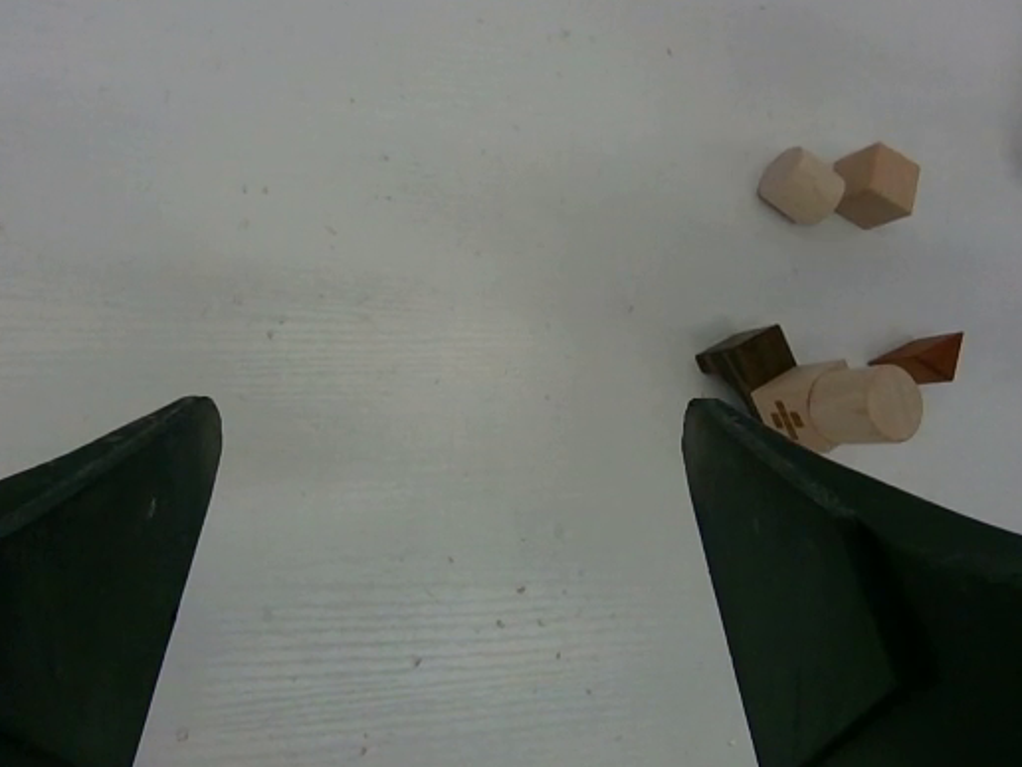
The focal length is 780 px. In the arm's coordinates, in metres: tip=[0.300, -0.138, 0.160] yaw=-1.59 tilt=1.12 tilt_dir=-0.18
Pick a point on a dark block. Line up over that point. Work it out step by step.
Dark block: pixel (747, 357)
Where the gripper would land: (320, 488)
Offset right in the picture: about 0.179 m
Offset up in the picture: about 0.058 m
Picture right, in the arm's axes = (cos(yaw), sin(yaw)) = (cos(-1.59), sin(-1.59)) = (-0.019, -1.000)
Picture up, in the arm's axes = (-sin(yaw), cos(yaw)) = (1.000, -0.019)
Move = offset right * picture right + offset up * picture up = 0.179 * (-0.019, -1.000) + 0.058 * (1.000, -0.019) = (0.055, -0.180) m
Target = tip + move = (0.300, -0.138) + (0.055, -0.180) = (0.355, -0.318) m
Length of the move = sqrt(0.055^2 + (-0.180)^2) = 0.188 m
Lined up already (within 0.02 m)? 0.188 >= 0.02, so no
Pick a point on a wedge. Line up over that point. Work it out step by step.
Wedge: pixel (923, 357)
Where the gripper would land: (320, 488)
Offset right in the picture: about 0.289 m
Offset up in the picture: about 0.068 m
Picture right, in the arm's axes = (cos(yaw), sin(yaw)) = (cos(-1.59), sin(-1.59)) = (-0.019, -1.000)
Picture up, in the arm's axes = (-sin(yaw), cos(yaw)) = (1.000, -0.019)
Move = offset right * picture right + offset up * picture up = 0.289 * (-0.019, -1.000) + 0.068 * (1.000, -0.019) = (0.063, -0.290) m
Target = tip + move = (0.300, -0.138) + (0.063, -0.290) = (0.363, -0.428) m
Length of the move = sqrt(0.063^2 + (-0.290)^2) = 0.297 m
Lined up already (within 0.02 m)? 0.297 >= 0.02, so no
